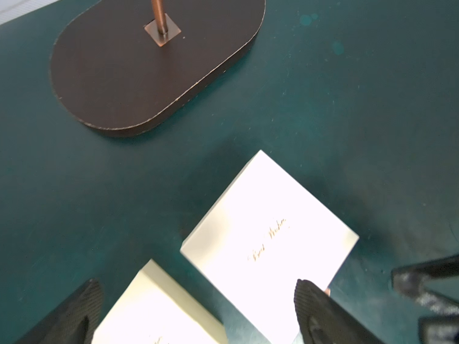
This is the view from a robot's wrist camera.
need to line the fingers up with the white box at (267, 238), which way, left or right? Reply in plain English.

I'm going with right.

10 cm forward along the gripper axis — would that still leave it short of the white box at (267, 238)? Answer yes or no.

No

